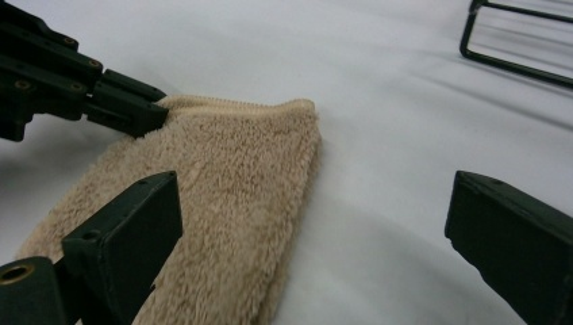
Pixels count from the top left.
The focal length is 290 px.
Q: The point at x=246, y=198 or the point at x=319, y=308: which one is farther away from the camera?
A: The point at x=246, y=198
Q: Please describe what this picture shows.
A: A black robotic gripper holds the edge of a fuzzy tan cloth above a white surface, with part of a black wire object visible in the upper right corner.
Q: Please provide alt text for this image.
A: A beige towel is held by a black robotic gripper over a white surface.
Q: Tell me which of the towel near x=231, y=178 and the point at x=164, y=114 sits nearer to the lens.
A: The towel near x=231, y=178
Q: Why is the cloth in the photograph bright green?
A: It is not green; it is tan.
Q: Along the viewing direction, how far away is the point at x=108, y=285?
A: Approximately 0.058 m
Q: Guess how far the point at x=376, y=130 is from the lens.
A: Approximately 0.160 m
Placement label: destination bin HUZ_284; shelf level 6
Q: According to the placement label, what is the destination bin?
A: The destination bin is HUZ_284.
